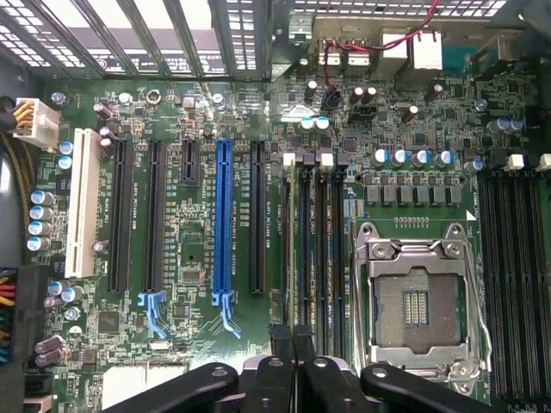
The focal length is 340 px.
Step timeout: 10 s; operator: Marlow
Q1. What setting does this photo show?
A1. It shows the inside of an open computer case.

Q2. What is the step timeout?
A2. The step timeout is 10 s.

Q3. Under 89 millimetres from the camera, the CPU socket at <417, 302>? True or false?
A3. False

Q4. What's the camera's distance to the spot at <291, 248>? A rough figure will do. Spell it out.
A4. Two hundred three millimetres

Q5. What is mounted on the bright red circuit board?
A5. The circuit board is green, not red, and it carries slots, capacitors and a processor socket.

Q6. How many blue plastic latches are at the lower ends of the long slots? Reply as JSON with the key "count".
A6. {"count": 2}

